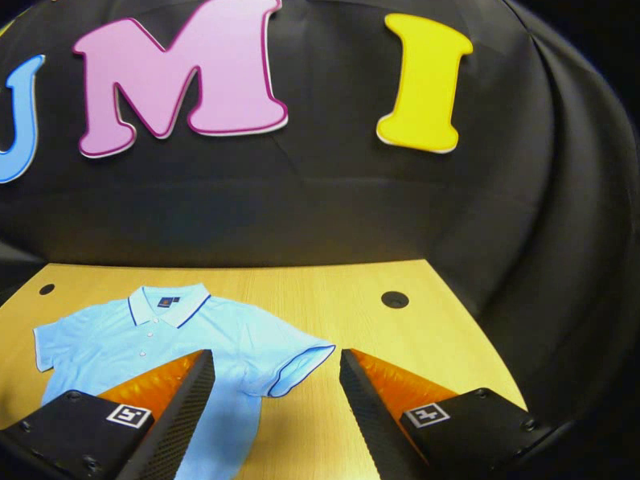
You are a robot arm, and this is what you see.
In this image, the depth of the unfolded light-blue polo shirt located at <163, 338> is roughly 331 mm.
The straight-line distance between the surface at <277, 424> and the unfolded light-blue polo shirt located at <163, 338> is 240 mm.
Relative to the camera, the surface at <332, 59> sits at a depth of 292 mm.
In the real scene, the surface at <358, 289> and the surface at <289, 188> are separated by 250 mm, point to point.
Along the camera's viewing axis, the surface at <358, 289> is 489 mm out.
